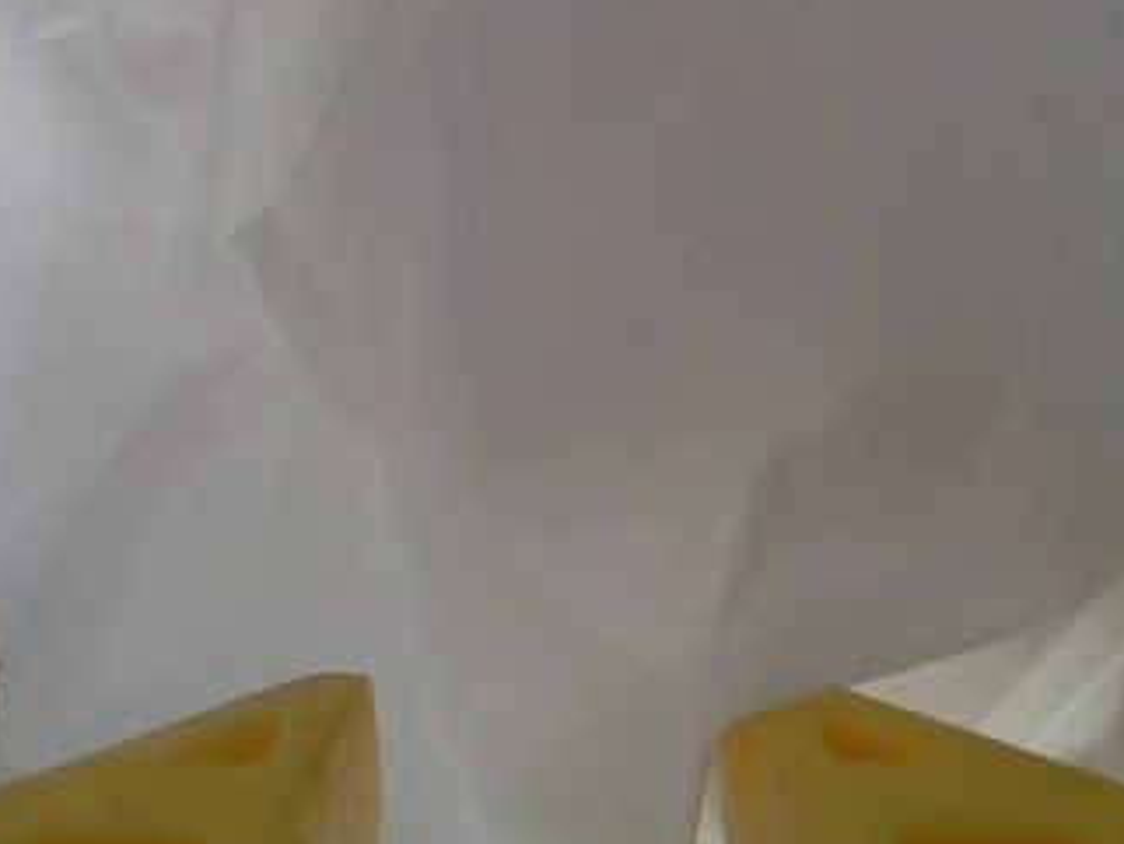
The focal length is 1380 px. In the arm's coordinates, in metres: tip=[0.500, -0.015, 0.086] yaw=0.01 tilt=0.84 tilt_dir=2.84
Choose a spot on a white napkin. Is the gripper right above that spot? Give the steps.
White napkin: pixel (656, 103)
Going straight down, the gripper lands at: (721, 646)
Offset right in the picture ≈ -0.011 m
Offset up in the picture ≈ 0.041 m
Picture right, in the arm's axes = (cos(yaw), sin(yaw)) = (cos(0.01), sin(0.01)) = (1.000, 0.010)
Picture up, in the arm's axes = (-sin(yaw), cos(yaw)) = (-0.010, 1.000)
Move = offset right × picture right + offset up × picture up = -0.011 × (1.000, 0.010) + 0.041 × (-0.010, 1.000) = (-0.011, 0.041) m
New position = tip + move = (0.500, -0.015) + (-0.011, 0.041) = (0.489, 0.026) m
Length of the move = √((-0.011)² + 0.041²) = 0.042 m
Lined up (within 0.02 m)? 0.042 ≥ 0.02, so no
